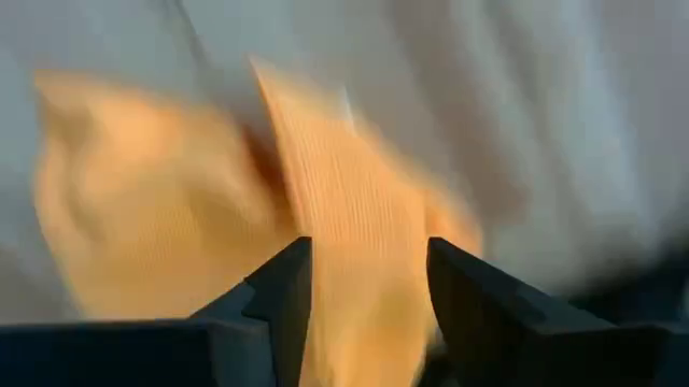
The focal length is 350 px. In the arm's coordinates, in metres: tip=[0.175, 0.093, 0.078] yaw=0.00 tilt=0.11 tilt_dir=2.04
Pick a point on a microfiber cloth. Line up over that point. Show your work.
Microfiber cloth: pixel (345, 216)
Spot straight below the gripper: (373, 210)
Offset right in the image ≈ -0.012 m
Offset up in the image ≈ -0.002 m
Image right, in the arm's axes = (cos(yaw), sin(yaw)) = (cos(0.00), sin(0.00)) = (1.000, 0.000)
Image up, in the arm's axes = (-sin(yaw), cos(yaw)) = (0.000, 1.000)
Move = offset right × image right + offset up × image up = -0.012 × (1.000, 0.000) + (-0.002) × (0.000, 1.000) = (-0.012, -0.002) m
Target = tip + move = (0.175, 0.093) + (-0.012, -0.002) = (0.163, 0.091) m
Distance to move = √((-0.012)² + (-0.002)²) = 0.012 m
Lined up before moving (within 0.02 m)? 0.012 < 0.02, so yes
